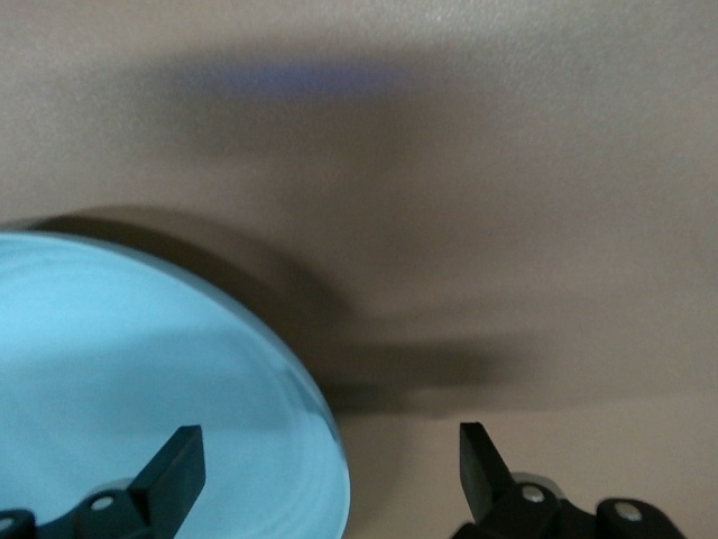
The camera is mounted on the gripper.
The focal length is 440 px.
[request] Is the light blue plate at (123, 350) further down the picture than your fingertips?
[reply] No
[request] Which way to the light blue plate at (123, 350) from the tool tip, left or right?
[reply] Left
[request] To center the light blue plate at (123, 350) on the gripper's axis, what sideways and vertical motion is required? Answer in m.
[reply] Left by 0.084 m, up by 0.027 m
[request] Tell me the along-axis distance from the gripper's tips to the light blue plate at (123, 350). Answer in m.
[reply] 0.012 m
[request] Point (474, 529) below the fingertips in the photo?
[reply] Yes
